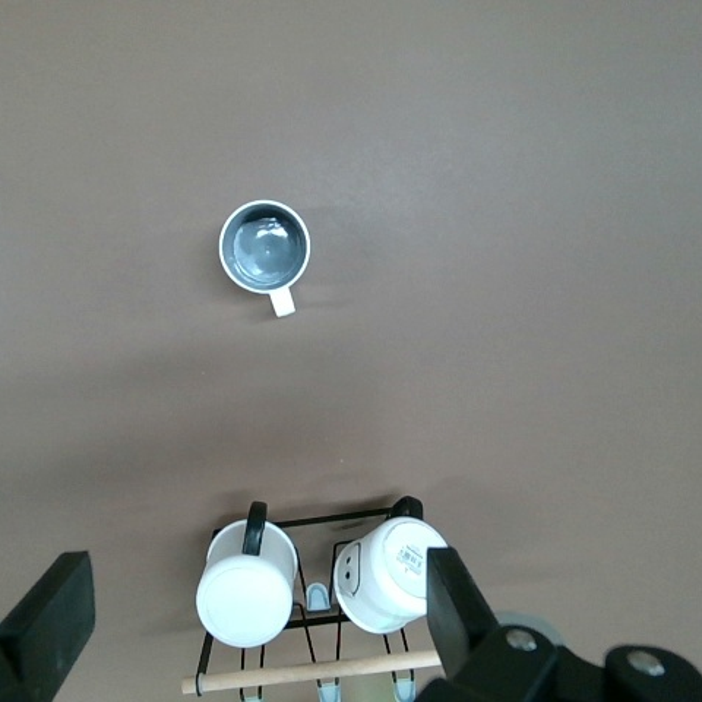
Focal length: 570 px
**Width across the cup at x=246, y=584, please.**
81 millimeters

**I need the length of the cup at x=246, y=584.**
121 millimeters

